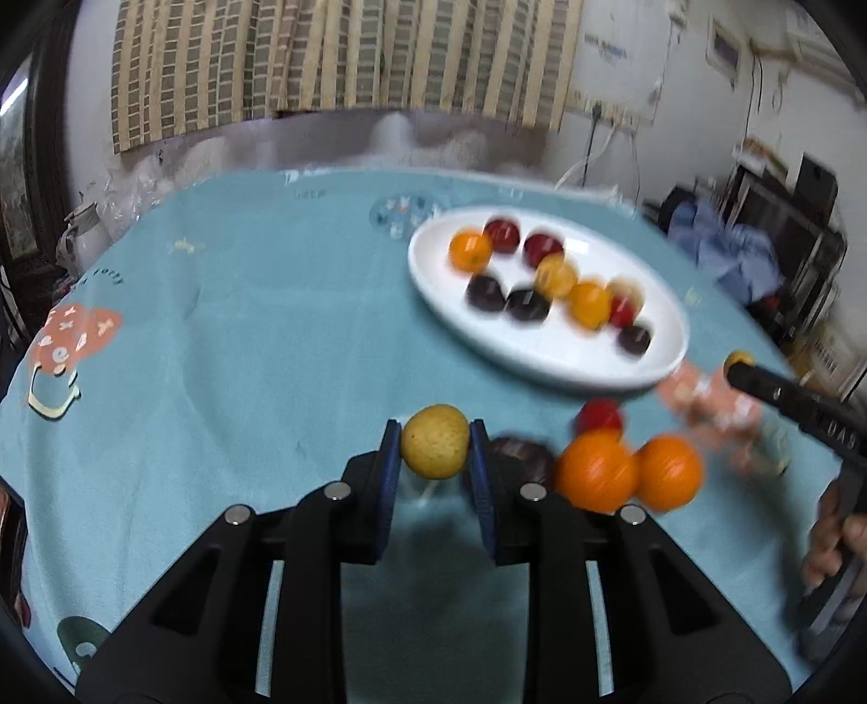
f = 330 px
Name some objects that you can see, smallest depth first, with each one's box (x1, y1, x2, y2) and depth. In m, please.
orange fruit: [636, 434, 704, 512]; 0.130 m
orange fruit: [555, 429, 639, 513]; 0.133 m
red fruit: [573, 399, 624, 437]; 0.168 m
dark purple fruit: [618, 325, 651, 356]; 0.222 m
white oval plate: [408, 206, 689, 390]; 0.232 m
dark purple fruit: [506, 288, 551, 322]; 0.235 m
orange fruit: [569, 281, 611, 331]; 0.235 m
dark purple fruit: [465, 275, 506, 312]; 0.236 m
red fruit: [609, 296, 637, 329]; 0.242 m
orange fruit: [534, 253, 578, 301]; 0.260 m
orange fruit: [449, 230, 493, 274]; 0.271 m
red fruit: [523, 233, 564, 270]; 0.293 m
red fruit: [484, 218, 521, 255]; 0.306 m

